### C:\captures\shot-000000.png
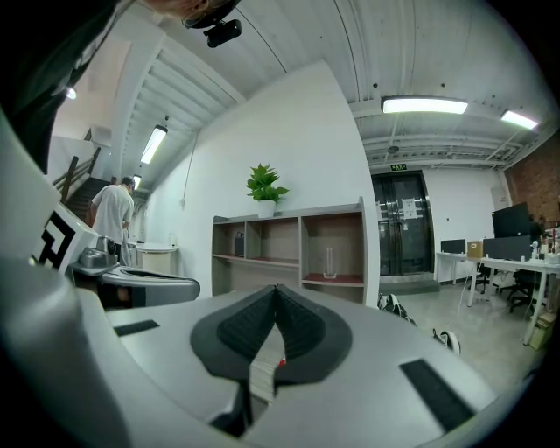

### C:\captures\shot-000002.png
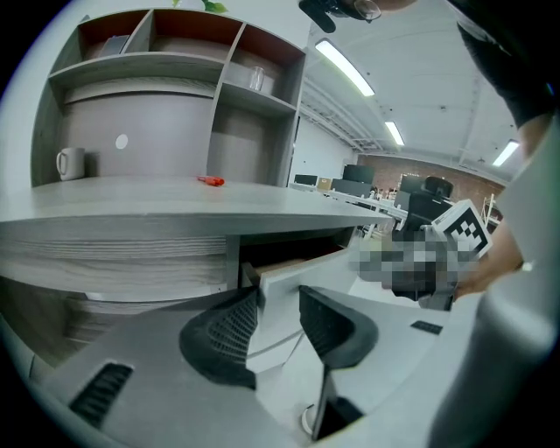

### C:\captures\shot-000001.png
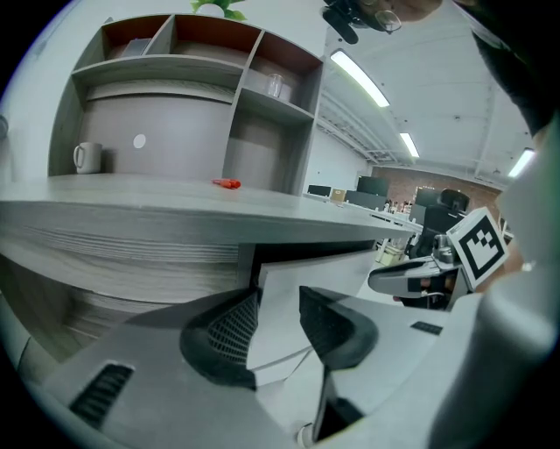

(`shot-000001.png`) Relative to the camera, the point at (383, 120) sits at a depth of 2.027 m.
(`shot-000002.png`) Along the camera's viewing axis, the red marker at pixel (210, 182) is 0.153 m out.
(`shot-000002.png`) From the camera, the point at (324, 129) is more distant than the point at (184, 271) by 3.332 m.
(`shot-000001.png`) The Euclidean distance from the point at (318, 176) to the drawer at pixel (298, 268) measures 3.957 m.
